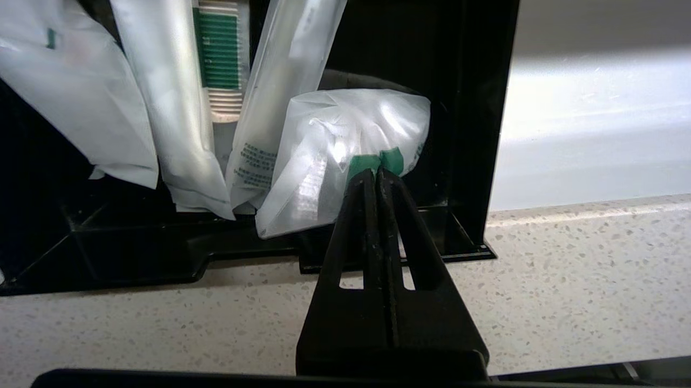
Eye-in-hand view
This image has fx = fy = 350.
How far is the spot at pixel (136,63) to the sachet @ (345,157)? 3.3 inches
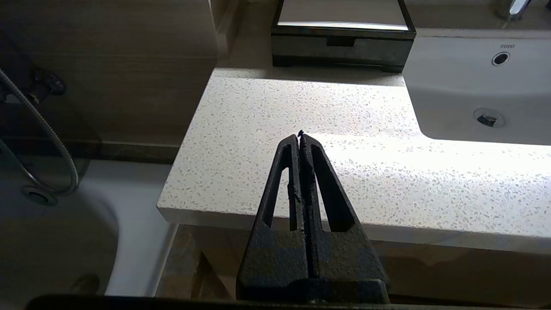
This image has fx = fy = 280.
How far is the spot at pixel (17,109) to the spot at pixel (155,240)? 16.6 inches
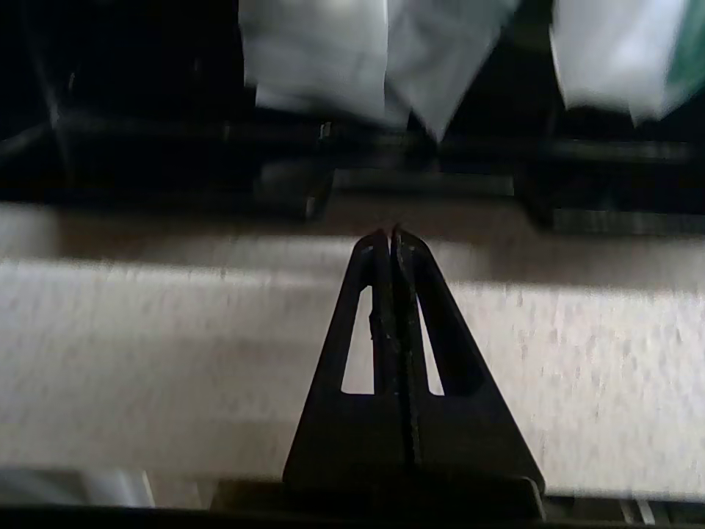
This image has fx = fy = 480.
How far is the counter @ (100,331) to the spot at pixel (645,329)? 7.8 inches
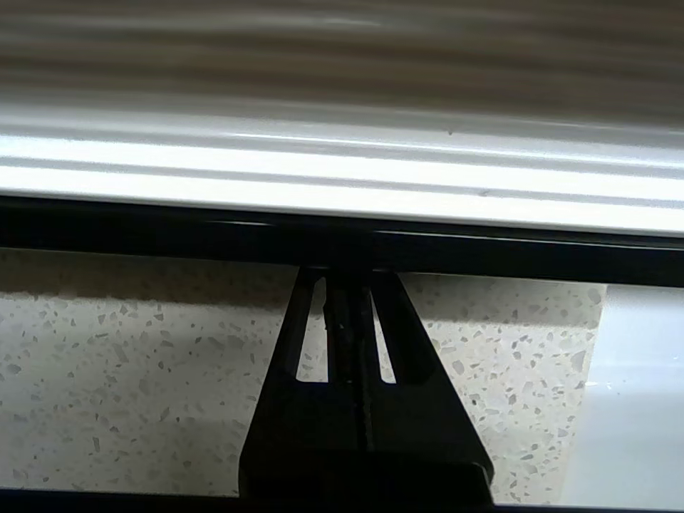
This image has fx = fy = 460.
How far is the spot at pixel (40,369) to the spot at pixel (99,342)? 0.9 inches
